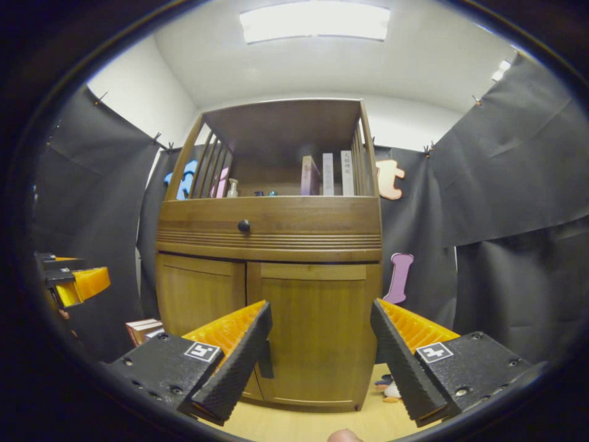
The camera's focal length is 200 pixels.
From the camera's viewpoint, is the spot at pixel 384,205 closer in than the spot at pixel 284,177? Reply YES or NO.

NO

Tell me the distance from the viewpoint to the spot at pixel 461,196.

0.680 m

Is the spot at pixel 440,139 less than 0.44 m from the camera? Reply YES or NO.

NO

